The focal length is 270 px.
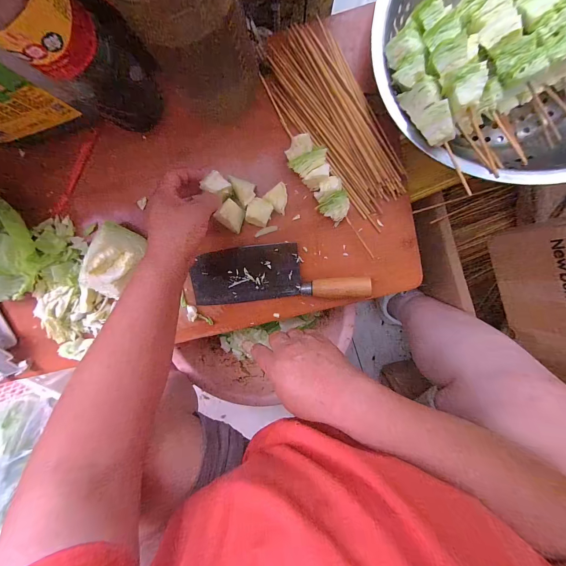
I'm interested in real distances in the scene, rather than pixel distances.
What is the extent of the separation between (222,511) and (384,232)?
1.230 feet

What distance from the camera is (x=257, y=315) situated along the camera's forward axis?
43.6 centimetres

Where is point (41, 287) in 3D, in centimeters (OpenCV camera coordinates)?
(-38.9, 0.7, 42.9)

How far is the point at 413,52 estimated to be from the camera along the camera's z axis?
1.001 feet

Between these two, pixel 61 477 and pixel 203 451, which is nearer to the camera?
pixel 61 477

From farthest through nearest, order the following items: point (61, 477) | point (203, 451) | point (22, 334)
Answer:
point (22, 334) > point (203, 451) > point (61, 477)

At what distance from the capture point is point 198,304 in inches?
17.04

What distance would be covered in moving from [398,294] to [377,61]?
41.6 centimetres

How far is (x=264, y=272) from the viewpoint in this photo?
413 millimetres

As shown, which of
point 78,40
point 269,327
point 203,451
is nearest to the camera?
point 78,40

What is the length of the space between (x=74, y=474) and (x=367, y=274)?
0.392m

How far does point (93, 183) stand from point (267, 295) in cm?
31.3

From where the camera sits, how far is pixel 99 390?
23.3 centimetres

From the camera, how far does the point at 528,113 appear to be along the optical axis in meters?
0.382

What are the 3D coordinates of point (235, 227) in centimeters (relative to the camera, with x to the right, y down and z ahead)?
(-6.9, -8.0, 38.9)

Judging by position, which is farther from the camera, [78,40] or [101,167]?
[101,167]

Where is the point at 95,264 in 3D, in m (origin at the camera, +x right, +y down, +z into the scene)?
(-0.256, -0.026, 0.363)

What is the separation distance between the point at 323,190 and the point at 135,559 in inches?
16.38

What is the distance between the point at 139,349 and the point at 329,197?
29.4cm

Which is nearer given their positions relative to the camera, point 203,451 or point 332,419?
point 332,419

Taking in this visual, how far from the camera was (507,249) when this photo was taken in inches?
15.76

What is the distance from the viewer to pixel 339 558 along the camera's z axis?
171mm

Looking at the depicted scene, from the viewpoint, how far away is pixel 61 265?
0.406 m
